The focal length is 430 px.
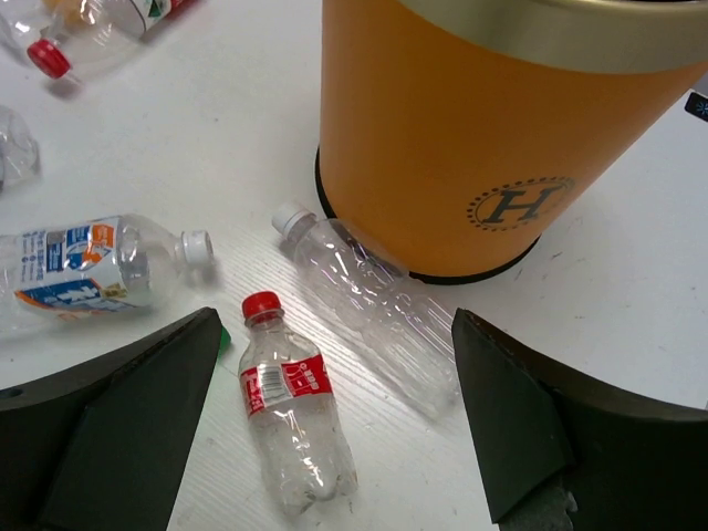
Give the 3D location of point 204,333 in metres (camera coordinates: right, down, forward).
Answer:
(-0.047, 0.019, 0.134)

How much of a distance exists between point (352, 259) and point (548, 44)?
250 millimetres

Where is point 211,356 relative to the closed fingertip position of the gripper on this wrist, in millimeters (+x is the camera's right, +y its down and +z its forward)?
(-41, 12, -6)

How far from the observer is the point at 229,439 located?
327 millimetres

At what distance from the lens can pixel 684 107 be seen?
1.580 feet

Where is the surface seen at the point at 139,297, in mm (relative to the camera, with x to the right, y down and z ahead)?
(-164, 19, 329)

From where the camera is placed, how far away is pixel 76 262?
0.995 ft

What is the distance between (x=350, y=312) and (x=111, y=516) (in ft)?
0.944

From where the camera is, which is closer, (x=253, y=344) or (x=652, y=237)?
(x=253, y=344)

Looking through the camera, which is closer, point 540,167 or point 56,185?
point 540,167

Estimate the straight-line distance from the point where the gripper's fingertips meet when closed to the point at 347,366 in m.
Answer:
0.212

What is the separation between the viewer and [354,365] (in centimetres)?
35.3

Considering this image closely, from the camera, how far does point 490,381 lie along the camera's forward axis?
0.371 feet

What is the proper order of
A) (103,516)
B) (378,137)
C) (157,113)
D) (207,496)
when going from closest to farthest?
1. (103,516)
2. (378,137)
3. (207,496)
4. (157,113)

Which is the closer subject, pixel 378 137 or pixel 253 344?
pixel 378 137

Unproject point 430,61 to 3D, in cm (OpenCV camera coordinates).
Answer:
(3.3, -9.0, 18.4)

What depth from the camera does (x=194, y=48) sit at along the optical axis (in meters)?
0.462

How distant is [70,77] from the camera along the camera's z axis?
43.7 centimetres

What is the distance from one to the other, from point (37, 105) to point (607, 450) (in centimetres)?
53.7

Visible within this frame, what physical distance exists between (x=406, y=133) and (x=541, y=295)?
9.01 inches

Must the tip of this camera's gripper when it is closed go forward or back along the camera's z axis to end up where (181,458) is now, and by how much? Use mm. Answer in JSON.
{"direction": "back", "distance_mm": 30}

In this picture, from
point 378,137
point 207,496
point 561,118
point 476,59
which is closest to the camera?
point 476,59

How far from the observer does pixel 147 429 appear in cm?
9.8

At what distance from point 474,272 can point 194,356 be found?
0.290 m

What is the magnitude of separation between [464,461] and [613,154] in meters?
0.239

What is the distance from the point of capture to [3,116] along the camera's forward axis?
36.9 centimetres

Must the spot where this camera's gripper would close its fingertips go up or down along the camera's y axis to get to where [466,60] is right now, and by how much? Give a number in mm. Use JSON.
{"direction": "up", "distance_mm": 103}
